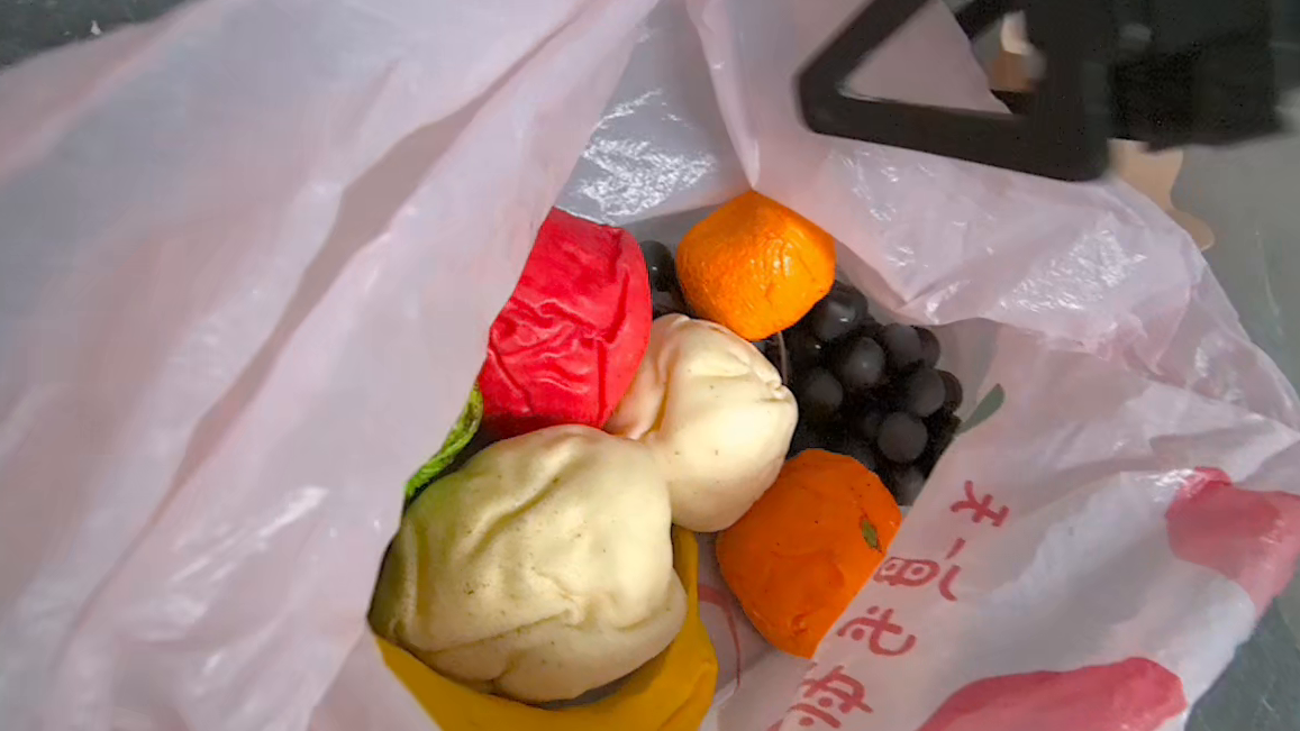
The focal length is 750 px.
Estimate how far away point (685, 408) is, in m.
0.226
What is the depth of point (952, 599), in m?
0.184
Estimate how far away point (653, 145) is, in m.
0.233
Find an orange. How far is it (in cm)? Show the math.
Pixel: (755, 256)
Opposite edges: (701, 317), (804, 218)
Size in the image = √((804 - 701)² + (317 - 218)²) = 143 px
True size ≈ 4.2 cm
Depth = focal length · true size / size in the image = 750 · 4.2 / 143 = 22.0 cm
